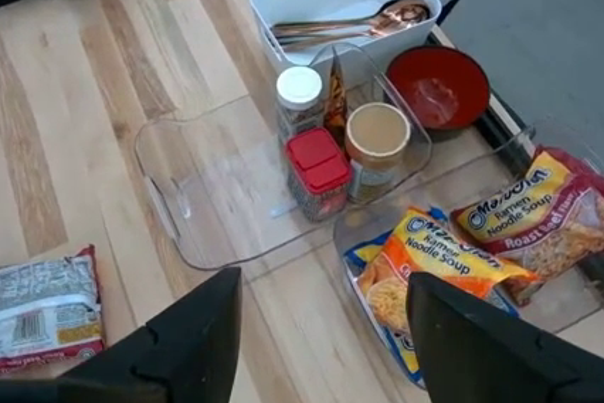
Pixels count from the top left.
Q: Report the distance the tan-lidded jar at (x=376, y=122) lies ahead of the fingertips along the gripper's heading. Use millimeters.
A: 337 millimeters
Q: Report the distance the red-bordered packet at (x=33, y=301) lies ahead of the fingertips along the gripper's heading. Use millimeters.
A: 293 millimeters
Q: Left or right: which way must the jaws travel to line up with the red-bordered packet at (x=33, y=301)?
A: left
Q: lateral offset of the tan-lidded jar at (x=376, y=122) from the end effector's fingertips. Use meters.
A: 0.075 meters right
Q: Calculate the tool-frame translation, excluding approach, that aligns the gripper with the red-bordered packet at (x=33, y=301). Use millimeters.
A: 257 millimeters left, then 185 millimeters down
